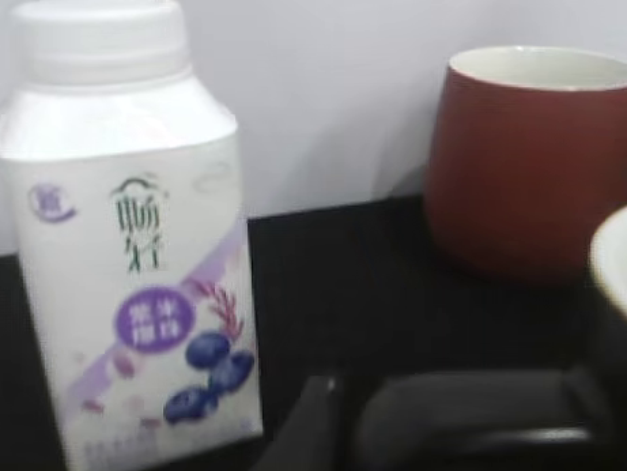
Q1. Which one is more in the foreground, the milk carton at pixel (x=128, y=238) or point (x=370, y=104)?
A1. The nearer one is the milk carton at pixel (x=128, y=238).

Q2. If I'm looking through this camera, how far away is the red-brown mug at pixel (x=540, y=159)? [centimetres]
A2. 24.6 centimetres, roughly.

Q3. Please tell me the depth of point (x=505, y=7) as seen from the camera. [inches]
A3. Its depth is about 13.3 inches.

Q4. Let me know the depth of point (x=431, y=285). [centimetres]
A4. Roughly 26.9 centimetres from the viewpoint.

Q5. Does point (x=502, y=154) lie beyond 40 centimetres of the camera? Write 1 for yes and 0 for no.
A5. 0

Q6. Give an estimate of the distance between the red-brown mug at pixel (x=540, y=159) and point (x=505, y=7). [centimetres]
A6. roughly 12.7 centimetres

